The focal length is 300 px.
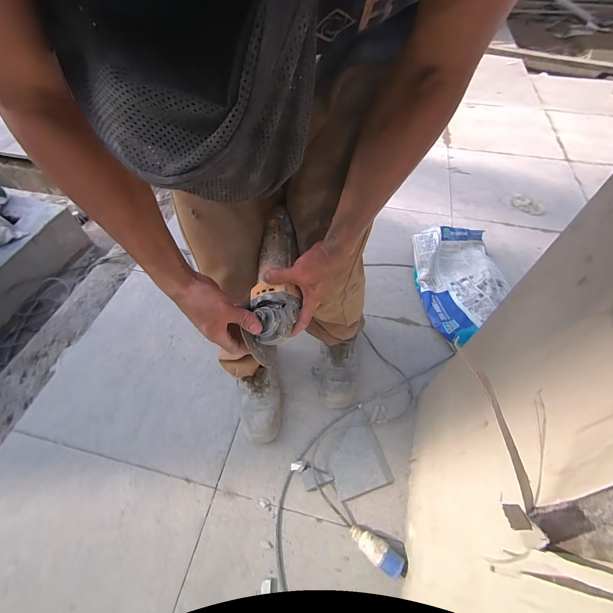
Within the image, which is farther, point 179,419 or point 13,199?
point 13,199

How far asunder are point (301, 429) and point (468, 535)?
45.3 cm

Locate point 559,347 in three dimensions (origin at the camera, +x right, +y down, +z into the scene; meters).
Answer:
(0.280, 0.046, 0.334)

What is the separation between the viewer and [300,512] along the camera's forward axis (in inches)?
28.76

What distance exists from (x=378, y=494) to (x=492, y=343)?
0.484 metres

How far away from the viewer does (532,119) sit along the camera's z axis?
6.033 ft

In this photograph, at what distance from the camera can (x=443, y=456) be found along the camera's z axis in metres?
0.563

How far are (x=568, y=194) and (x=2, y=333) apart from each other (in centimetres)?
253.5

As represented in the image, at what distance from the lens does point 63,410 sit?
0.855 metres

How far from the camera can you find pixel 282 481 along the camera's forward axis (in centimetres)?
74.2

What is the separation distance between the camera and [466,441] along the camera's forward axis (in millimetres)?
497

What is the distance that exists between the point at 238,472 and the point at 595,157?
215.6cm

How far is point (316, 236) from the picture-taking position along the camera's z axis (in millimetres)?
469

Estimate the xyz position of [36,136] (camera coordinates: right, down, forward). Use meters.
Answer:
(-0.239, -0.150, 0.267)

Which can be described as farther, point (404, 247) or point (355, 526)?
point (404, 247)

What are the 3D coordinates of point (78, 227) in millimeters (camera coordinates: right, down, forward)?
(-1085, -374, 1438)

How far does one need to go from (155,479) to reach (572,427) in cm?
83.6

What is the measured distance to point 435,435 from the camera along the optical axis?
620 mm

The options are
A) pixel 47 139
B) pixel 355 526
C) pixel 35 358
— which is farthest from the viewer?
pixel 35 358

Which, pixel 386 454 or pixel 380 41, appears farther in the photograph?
pixel 386 454

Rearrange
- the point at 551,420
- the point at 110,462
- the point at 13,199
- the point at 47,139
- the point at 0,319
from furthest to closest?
the point at 13,199
the point at 0,319
the point at 110,462
the point at 551,420
the point at 47,139

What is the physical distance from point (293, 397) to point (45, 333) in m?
0.943

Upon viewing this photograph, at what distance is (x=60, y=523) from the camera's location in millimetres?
701
